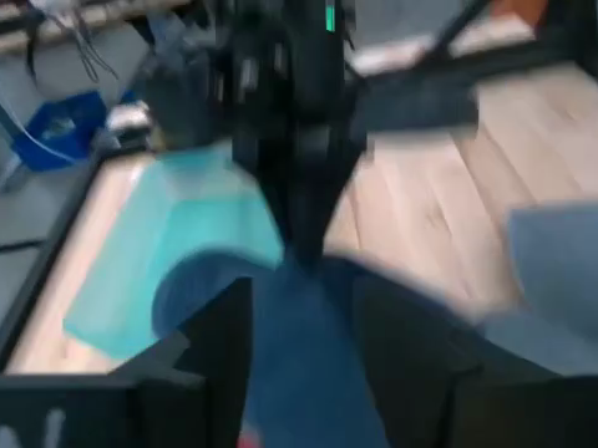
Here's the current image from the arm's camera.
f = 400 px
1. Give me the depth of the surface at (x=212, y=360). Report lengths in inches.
It's about 2.5 inches away.
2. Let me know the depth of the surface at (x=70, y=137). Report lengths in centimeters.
Somewhere near 221.3 centimeters.
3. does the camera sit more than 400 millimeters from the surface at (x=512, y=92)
yes
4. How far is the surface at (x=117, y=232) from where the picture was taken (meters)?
About 0.406 meters from the camera.
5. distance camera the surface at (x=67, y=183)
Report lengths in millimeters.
The camera is 2165 millimeters from the surface at (x=67, y=183).
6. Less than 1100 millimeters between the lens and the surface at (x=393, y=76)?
yes
